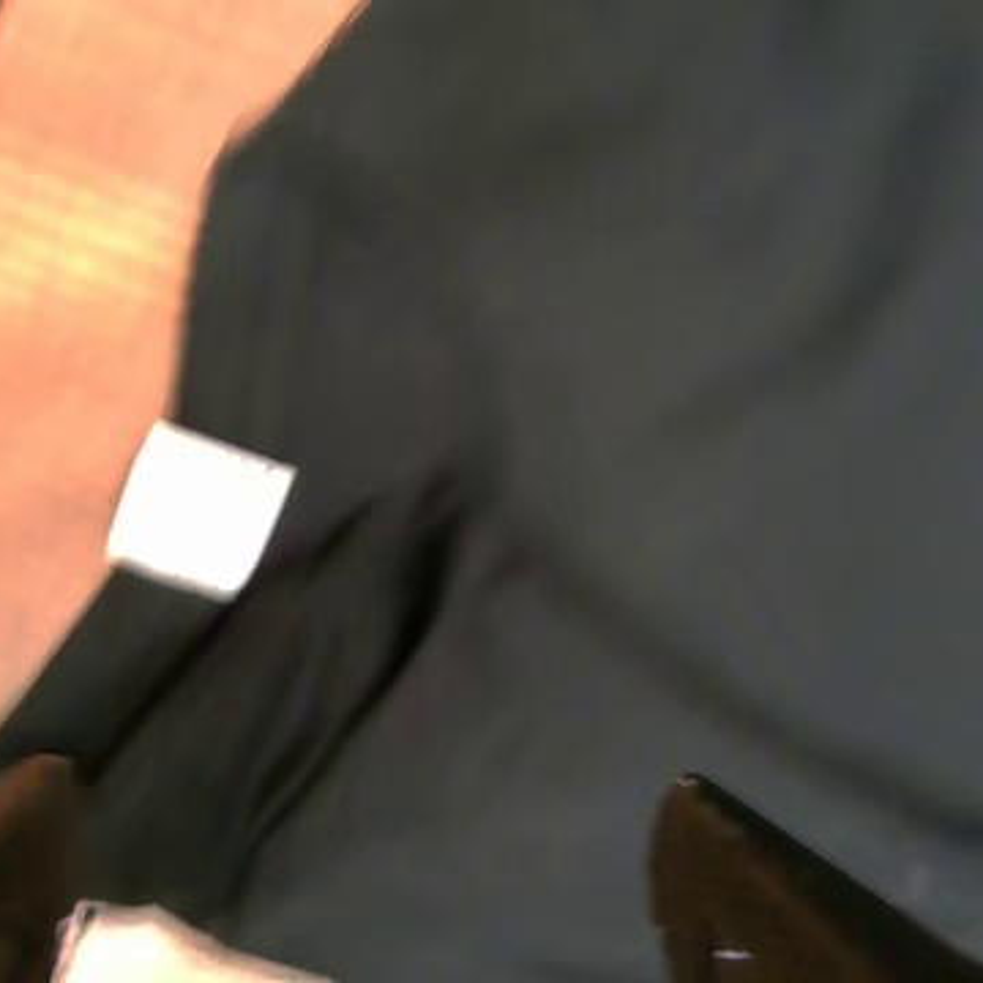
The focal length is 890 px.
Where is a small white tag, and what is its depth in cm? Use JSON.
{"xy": [203, 495], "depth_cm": 22.6}
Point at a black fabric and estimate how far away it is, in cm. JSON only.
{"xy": [738, 288], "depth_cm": 22.3}
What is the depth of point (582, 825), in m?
0.235
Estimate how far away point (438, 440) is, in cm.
22.6
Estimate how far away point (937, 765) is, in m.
0.235
